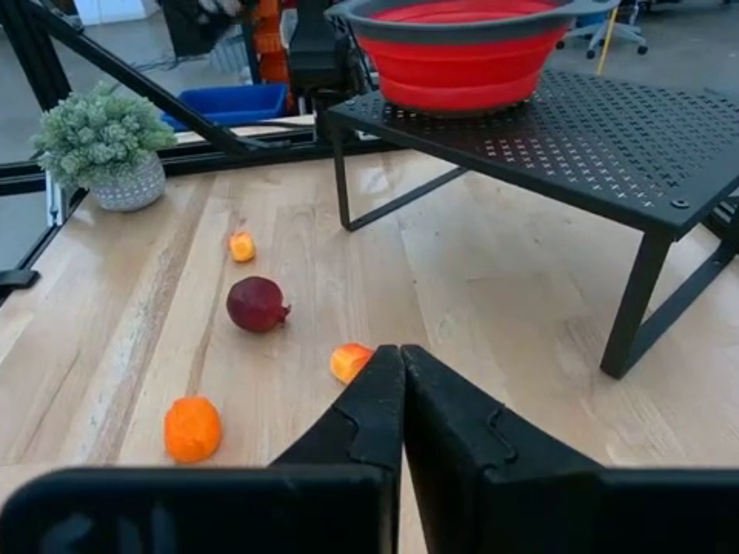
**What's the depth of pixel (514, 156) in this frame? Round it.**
36 centimetres

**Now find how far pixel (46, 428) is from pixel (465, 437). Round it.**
41 centimetres

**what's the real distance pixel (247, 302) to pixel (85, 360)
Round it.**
15 centimetres

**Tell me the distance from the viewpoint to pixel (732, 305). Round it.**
42 centimetres

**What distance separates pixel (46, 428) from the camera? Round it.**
37 centimetres

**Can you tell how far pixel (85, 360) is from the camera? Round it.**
42 centimetres

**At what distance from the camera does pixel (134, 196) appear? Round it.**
61 centimetres

